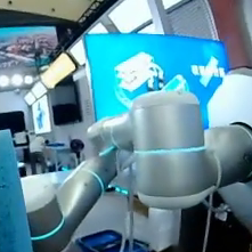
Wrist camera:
- Would you say point (76, 120) sits under 42 feet away from the camera? True or false?
- True.
- For my depth test, please say which of point (168, 110) and the insole at (10, 241) is the farther object. Tell me briefly.
- Probably point (168, 110).
- At what distance from the camera does point (209, 81) appear? Tell me briefly.
- Point (209, 81) sits about 5.2 feet away.
